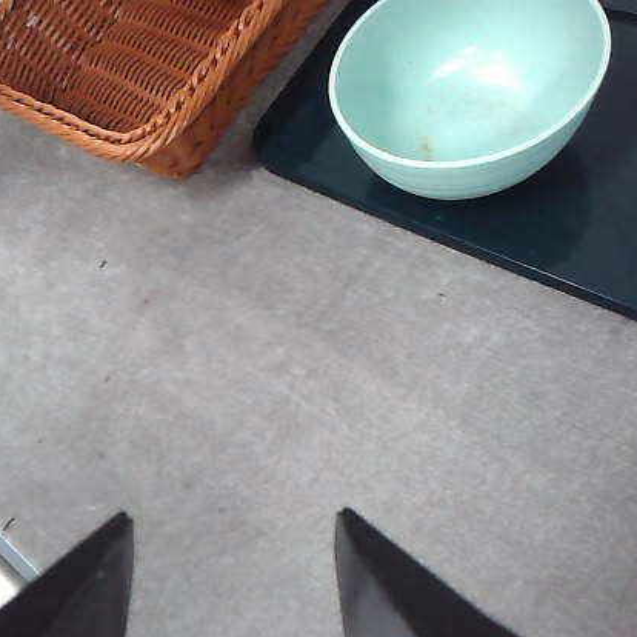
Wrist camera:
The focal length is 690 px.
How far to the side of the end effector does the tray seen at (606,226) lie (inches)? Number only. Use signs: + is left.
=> -7
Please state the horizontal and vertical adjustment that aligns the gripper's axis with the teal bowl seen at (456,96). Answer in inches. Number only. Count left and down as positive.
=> (-5, -3)
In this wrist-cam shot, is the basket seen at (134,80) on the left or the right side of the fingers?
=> left
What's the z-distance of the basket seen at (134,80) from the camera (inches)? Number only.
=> 18
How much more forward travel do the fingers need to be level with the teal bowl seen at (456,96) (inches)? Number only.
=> 11
